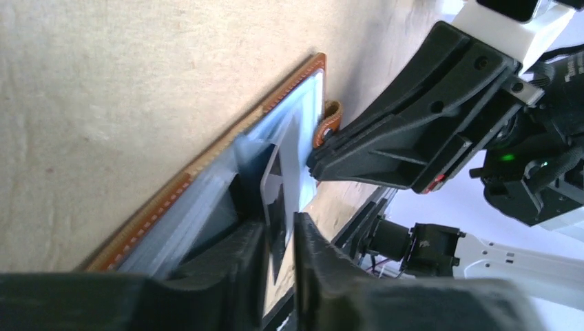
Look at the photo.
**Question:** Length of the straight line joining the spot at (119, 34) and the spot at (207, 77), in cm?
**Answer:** Approximately 3.3 centimeters.

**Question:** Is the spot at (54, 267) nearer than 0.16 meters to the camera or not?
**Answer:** Yes.

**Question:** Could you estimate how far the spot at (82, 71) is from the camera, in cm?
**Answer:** Approximately 6.9 centimeters.

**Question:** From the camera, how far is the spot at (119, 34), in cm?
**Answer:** Approximately 7.3 centimeters.

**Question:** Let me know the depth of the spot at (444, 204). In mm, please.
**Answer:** Approximately 742 millimeters.

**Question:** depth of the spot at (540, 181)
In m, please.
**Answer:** Approximately 0.239 meters.

